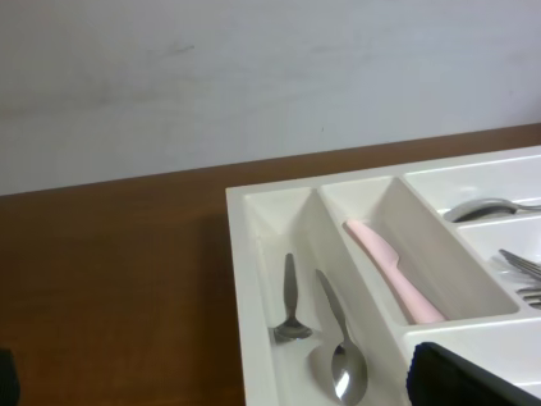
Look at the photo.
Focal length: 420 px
the pink utensil @ (423, 313) left/right of gripper: right
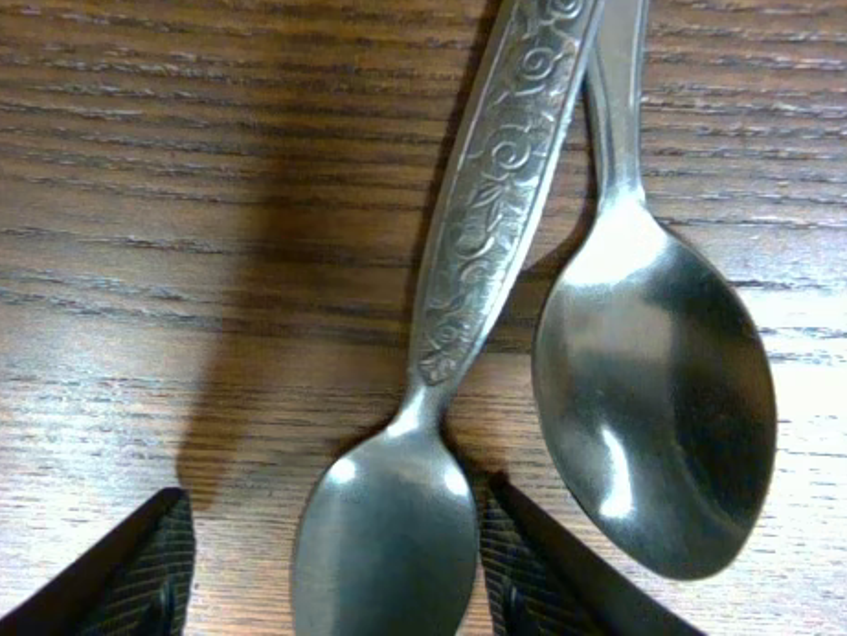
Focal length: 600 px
the spoon @ (653, 379) left/right of gripper: right
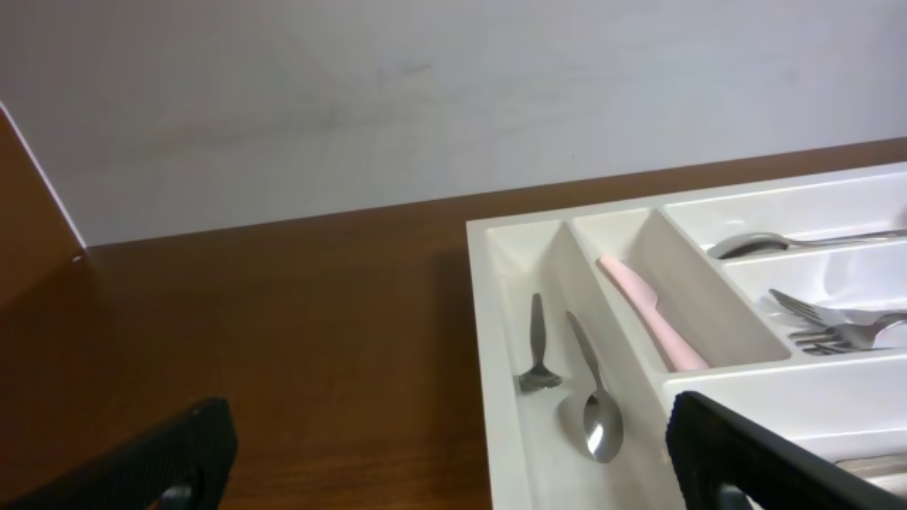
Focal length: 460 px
the pink utensil @ (685, 356) left/right of gripper: right
